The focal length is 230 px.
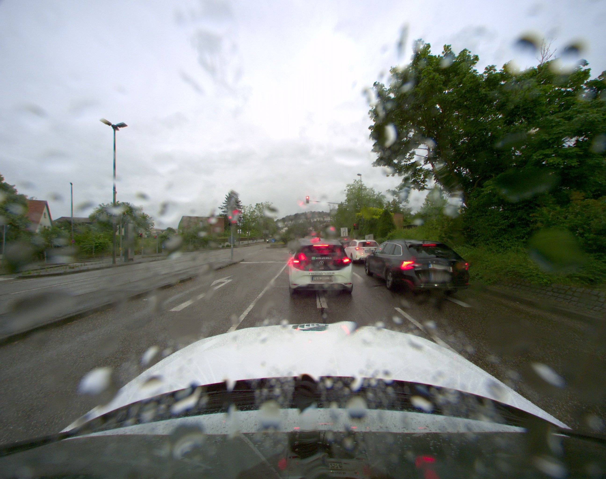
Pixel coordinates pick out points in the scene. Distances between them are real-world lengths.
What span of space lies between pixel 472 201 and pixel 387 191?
6.63 meters

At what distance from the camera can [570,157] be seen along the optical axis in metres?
6.72

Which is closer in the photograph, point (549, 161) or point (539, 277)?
point (539, 277)

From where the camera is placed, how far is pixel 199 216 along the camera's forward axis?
249 feet

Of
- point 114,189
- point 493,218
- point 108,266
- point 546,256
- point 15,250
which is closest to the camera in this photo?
point 546,256

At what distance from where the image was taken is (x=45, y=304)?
200 inches

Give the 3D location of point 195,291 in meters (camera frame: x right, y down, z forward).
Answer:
(-3.46, 1.62, 7.01)

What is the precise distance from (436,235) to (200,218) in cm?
7764

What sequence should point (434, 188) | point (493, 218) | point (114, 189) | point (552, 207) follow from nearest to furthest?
point (552, 207) → point (493, 218) → point (434, 188) → point (114, 189)

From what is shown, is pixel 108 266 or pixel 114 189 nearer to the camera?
pixel 108 266

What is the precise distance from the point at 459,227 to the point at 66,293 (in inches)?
587

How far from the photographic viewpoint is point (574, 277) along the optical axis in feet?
17.9

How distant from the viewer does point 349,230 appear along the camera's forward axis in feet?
139

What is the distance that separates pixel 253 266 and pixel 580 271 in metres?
12.3

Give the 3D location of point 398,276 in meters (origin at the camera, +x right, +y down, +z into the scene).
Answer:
(2.30, 0.95, 5.75)

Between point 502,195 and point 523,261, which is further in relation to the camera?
point 502,195

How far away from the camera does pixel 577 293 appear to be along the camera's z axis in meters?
4.94

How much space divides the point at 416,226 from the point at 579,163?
16648 millimetres

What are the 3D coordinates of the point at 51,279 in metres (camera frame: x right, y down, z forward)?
(-11.83, 1.87, 10.47)

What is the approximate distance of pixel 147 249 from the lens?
36079mm

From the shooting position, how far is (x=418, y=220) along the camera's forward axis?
23.4m

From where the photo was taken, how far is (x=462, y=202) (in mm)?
10803

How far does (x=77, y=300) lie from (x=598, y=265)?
12.7 m
